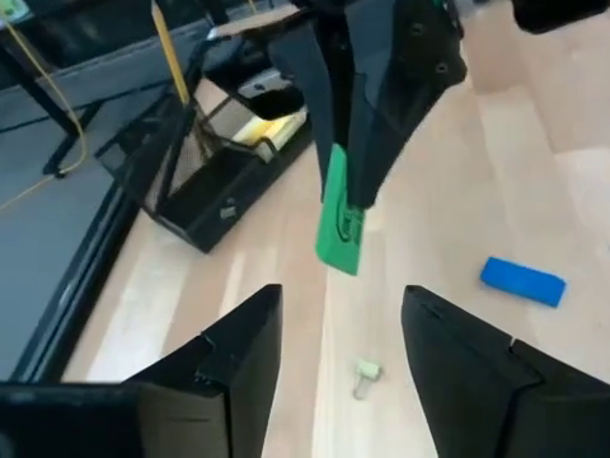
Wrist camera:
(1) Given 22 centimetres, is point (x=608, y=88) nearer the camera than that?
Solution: no
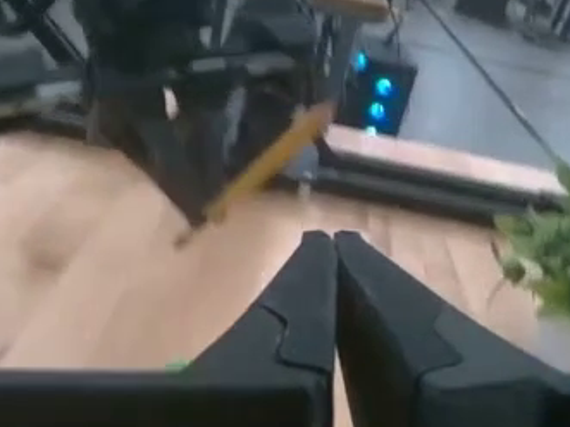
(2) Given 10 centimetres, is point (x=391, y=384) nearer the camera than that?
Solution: yes
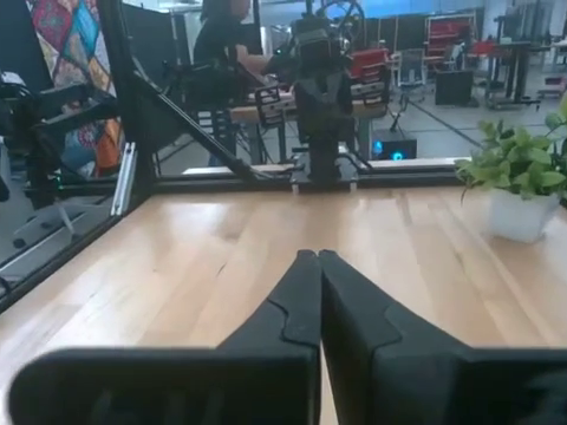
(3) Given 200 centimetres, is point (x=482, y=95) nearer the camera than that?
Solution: no
